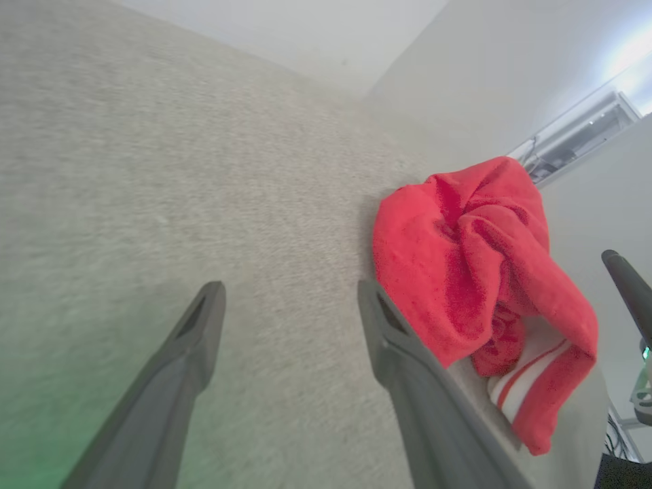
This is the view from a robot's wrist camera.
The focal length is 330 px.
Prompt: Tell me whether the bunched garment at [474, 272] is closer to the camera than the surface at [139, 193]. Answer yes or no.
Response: No

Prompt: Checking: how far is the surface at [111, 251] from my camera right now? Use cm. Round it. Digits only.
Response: 13

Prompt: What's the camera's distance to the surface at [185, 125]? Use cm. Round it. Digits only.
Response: 19

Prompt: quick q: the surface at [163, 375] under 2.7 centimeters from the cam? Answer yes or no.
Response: No

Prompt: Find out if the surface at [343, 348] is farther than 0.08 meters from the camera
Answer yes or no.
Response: Yes

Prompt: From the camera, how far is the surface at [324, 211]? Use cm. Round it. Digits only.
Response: 23

